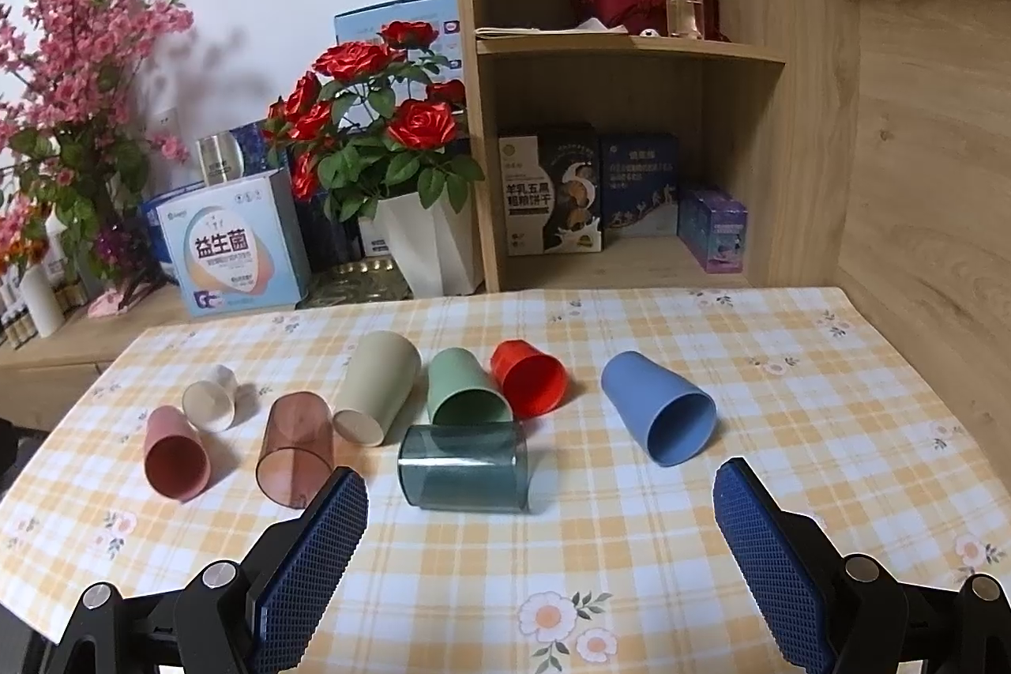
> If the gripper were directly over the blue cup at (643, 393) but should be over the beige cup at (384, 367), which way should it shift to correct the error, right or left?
Left.
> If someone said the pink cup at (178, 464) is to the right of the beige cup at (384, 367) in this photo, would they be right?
No.
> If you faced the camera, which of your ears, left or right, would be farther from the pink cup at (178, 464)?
Left.
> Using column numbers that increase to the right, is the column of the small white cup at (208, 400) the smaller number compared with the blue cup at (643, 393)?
Yes.
